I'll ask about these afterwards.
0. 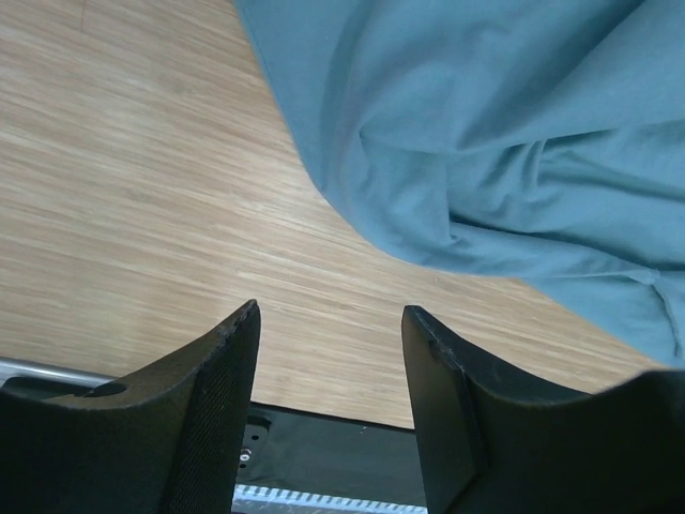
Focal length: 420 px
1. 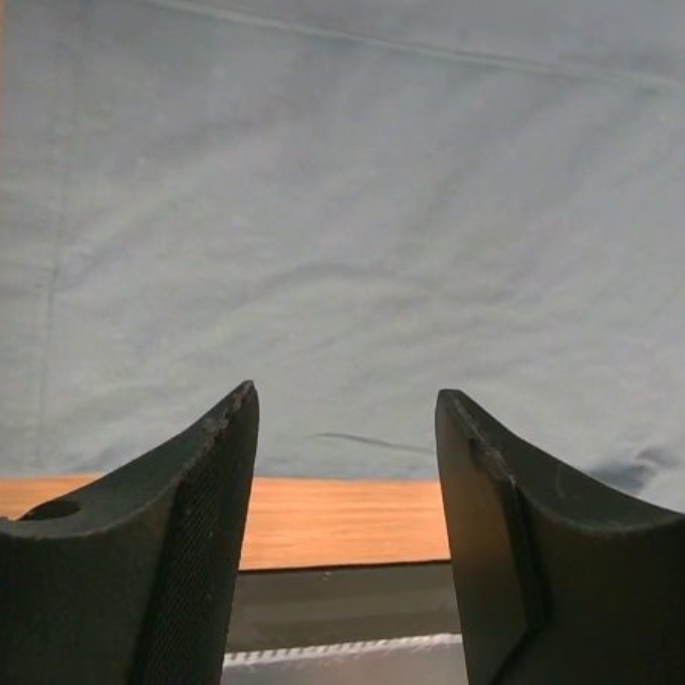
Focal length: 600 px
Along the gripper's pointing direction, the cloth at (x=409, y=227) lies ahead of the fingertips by 11.5 cm.
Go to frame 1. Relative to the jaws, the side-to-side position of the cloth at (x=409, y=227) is 2.4 cm right.
